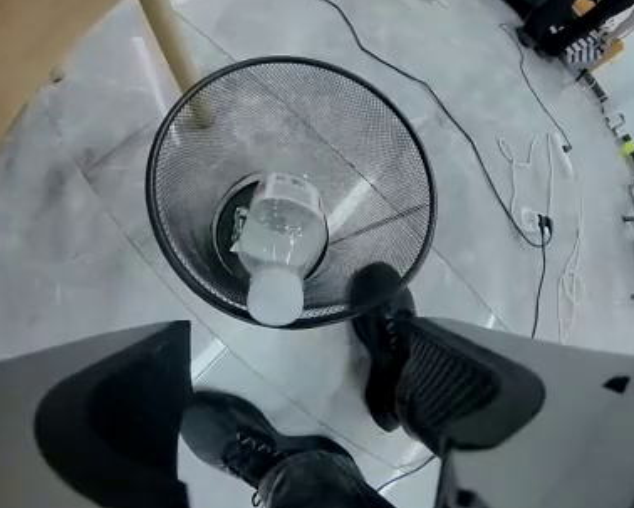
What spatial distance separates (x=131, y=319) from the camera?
0.363 m

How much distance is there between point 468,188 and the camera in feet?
1.973

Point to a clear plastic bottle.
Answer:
[270,232]

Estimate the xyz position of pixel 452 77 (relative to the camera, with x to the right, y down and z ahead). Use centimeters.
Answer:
(46.7, -57.2, 66.5)

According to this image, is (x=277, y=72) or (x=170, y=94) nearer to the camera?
(x=277, y=72)

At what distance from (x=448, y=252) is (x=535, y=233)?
0.387 m

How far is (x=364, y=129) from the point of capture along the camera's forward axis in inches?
9.92

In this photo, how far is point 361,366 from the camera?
464 mm

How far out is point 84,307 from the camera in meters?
0.339

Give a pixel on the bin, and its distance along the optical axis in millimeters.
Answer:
(366, 128), 248 millimeters

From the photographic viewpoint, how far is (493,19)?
37.32 inches

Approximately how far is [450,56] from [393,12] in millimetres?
271

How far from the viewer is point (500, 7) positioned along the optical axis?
3.490 ft

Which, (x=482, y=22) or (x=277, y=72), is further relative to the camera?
(x=482, y=22)

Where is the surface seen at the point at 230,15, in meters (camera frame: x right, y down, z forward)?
(-0.230, -0.614, 0.462)

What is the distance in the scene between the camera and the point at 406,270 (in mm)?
205

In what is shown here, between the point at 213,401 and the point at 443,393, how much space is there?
389mm

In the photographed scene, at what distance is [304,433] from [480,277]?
51.1cm

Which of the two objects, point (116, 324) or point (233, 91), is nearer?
point (233, 91)
